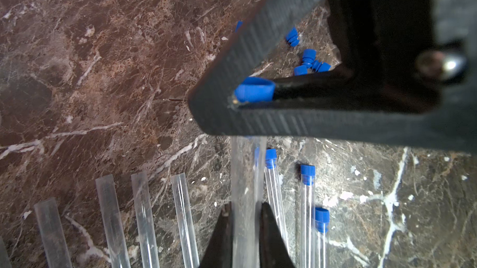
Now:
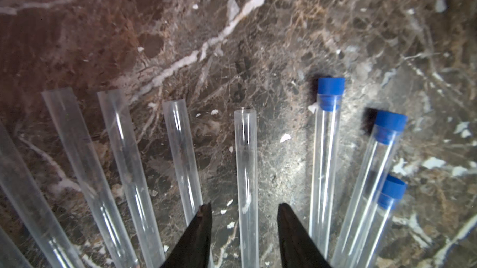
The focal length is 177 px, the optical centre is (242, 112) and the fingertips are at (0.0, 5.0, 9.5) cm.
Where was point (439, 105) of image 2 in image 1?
[335, 157]
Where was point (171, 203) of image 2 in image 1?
[173, 256]
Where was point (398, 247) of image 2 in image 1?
out of view
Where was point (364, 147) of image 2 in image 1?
[299, 190]
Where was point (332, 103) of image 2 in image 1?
[271, 164]
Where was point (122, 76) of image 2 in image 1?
[145, 163]
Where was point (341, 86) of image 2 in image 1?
[274, 153]
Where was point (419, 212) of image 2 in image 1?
[351, 235]
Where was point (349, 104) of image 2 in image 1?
[284, 163]
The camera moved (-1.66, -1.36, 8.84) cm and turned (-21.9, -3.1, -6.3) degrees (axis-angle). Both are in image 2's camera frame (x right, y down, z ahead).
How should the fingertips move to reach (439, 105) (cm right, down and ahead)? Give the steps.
Same point in image 1: (335, 157)
Lens distortion: small
With the camera's turn undone = (335, 157) rotated by (21.9, 3.1, 6.3) degrees = (342, 99)
Parallax in x = 342 − 439 = -97 px
Pixels from centre = 342 − 242 = 100 px
Depth = (focal length × move right − pixels from centre × move ahead) ÷ parallax = (177 × (-1.66) − 100 × 8.84) ÷ (-97) = (-293.82 − 884) ÷ (-97) = -1177.82 ÷ (-97) = 12.1 cm
Right of the camera = (x − centre x) × depth ÷ focal length = (439 − 242) × 12.1 ÷ 177 = 13.5 cm
Down from the camera = (y − centre y) × depth ÷ focal length = (105 − 112) × 12.1 ÷ 177 = -0.5 cm
Offset = (right, down, depth) − fingertips = (13.5, -0.5, 12.1) − (0.0, 5.0, 9.5) = (13.5, -5.5, 2.6) cm
Would the fingertips close on that exact spot? no
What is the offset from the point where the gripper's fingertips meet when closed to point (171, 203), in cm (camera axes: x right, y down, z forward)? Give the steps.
Same point in image 1: (173, 256)
Lens distortion: small, but non-square pixels can throw off triangulation
Depth ≈ 14.1 cm
Right of the camera ≈ -5.7 cm
Down from the camera ≈ 6.8 cm
Offset = (right, down, depth) − fingertips = (-5.7, 6.8, 14.1) − (0.0, 5.0, 9.5) = (-5.7, 1.8, 4.6) cm
Would the fingertips close on that exact spot? no
